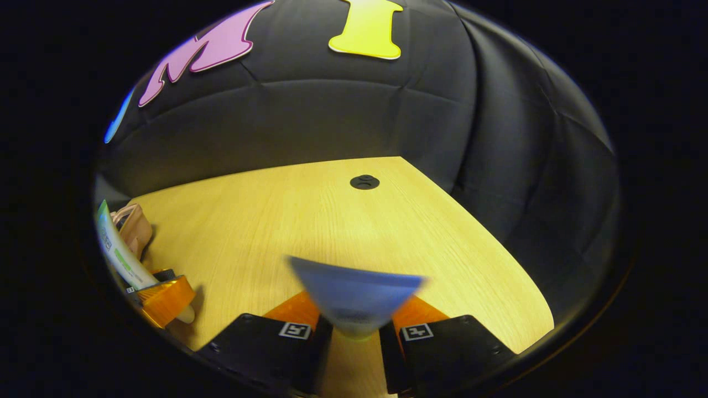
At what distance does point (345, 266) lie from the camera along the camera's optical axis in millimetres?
164

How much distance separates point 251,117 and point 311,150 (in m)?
0.160

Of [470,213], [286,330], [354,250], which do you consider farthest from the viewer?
[470,213]

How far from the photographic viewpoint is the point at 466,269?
14.7 centimetres

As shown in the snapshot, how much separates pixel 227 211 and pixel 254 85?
27.3 cm

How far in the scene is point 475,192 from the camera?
0.480m

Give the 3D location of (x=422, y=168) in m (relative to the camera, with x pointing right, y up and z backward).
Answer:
(0.196, 0.115, -0.476)

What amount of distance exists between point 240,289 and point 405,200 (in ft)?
0.845

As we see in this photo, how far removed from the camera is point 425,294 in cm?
13.0

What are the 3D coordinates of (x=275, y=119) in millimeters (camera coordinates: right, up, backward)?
(-160, 191, -292)

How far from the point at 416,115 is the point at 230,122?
1.379 feet

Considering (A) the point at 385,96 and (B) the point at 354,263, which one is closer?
(B) the point at 354,263

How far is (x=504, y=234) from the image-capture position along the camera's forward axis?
417mm

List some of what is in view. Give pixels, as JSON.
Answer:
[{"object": "green tube", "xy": [116, 249]}, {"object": "black cable grommet", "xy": [365, 181]}]

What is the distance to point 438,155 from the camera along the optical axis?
457 mm

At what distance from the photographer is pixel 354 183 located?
1.026ft

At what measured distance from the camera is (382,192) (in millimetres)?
288

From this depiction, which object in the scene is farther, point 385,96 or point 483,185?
point 483,185
